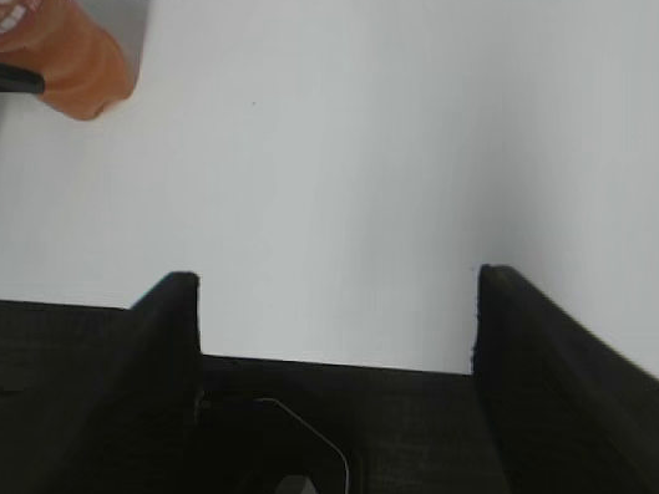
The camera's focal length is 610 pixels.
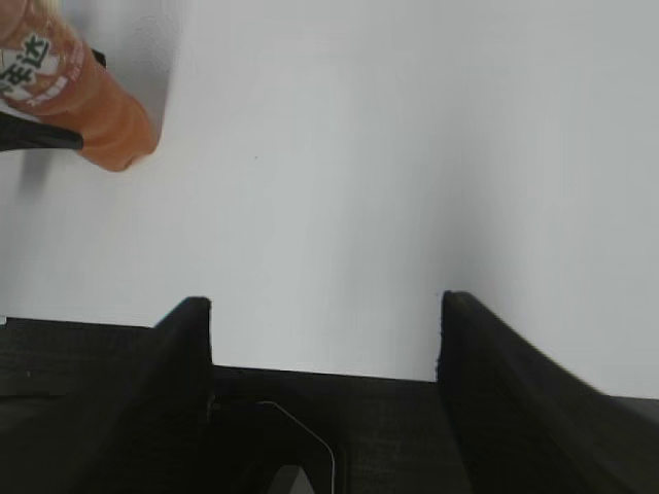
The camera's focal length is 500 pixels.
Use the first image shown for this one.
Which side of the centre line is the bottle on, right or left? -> left
